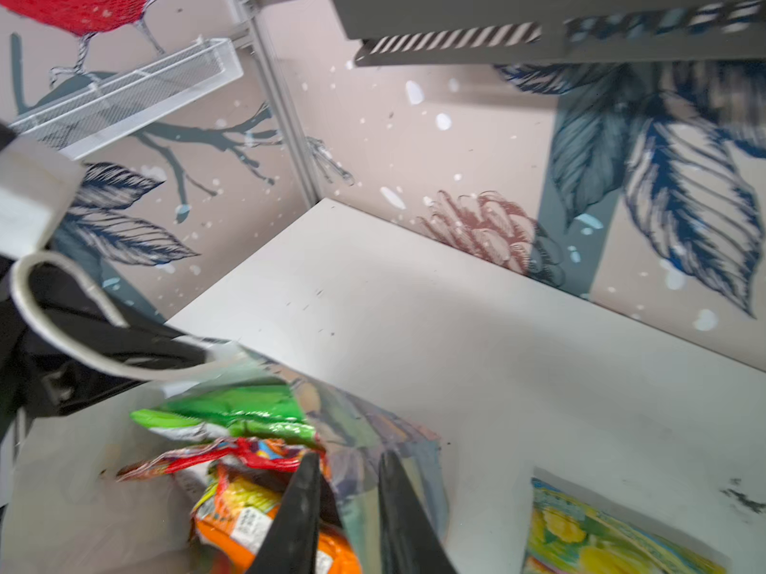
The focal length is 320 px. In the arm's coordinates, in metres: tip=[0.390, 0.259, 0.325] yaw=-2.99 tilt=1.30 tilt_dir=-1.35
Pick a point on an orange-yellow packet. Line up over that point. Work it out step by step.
Orange-yellow packet: pixel (237, 509)
Where the gripper would land: below the picture
Offset right in the picture ≈ -0.109 m
Offset up in the picture ≈ 0.028 m
Picture right, in the arm's axes = (cos(yaw), sin(yaw)) = (cos(-2.99), sin(-2.99)) = (-0.989, -0.151)
Picture up, in the arm's axes = (-sin(yaw), cos(yaw)) = (0.151, -0.989)
Move = offset right · picture right + offset up · picture up = -0.109 · (-0.989, -0.151) + 0.028 · (0.151, -0.989) = (0.112, -0.011) m
Goal = tip + move = (0.390, 0.259) + (0.112, -0.011) = (0.502, 0.248) m
Distance to move = √(0.112² + (-0.011)²) = 0.113 m
Lined up to begin with (within 0.02 m)? 0.113 ≥ 0.02, so no
